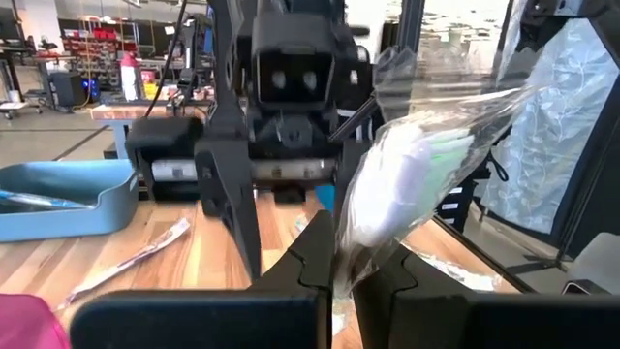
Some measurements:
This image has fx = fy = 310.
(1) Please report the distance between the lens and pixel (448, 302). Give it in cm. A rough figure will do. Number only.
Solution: 4
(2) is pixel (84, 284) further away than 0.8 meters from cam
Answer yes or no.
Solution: No.
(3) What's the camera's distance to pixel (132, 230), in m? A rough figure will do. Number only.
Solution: 0.50
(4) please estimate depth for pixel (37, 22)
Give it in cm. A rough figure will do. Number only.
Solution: 412
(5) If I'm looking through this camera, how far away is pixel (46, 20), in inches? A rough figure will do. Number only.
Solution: 162
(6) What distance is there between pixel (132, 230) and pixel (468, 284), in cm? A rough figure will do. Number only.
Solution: 50
